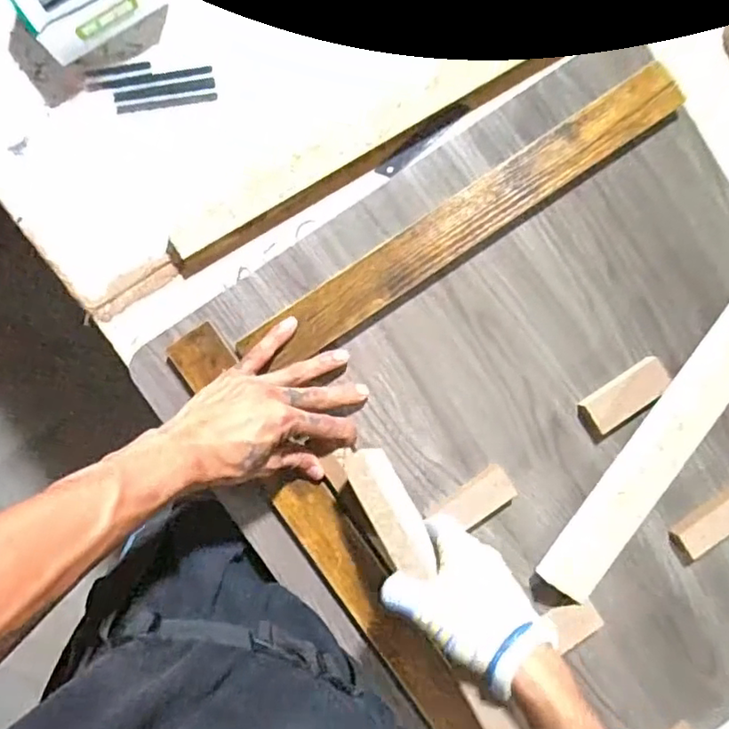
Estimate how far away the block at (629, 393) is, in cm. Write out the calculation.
Endpoints: (584, 425), (666, 369)
Physical size ≈ 9.1 cm
Size in the image = √((666 − 584)² + (425 − 369)²) = 99 px
Focal length ≈ 590 px
Distance from the camera = focal length × physical size ÷ size in the image = 590 × 9.1 ÷ 99 = 54.2 cm
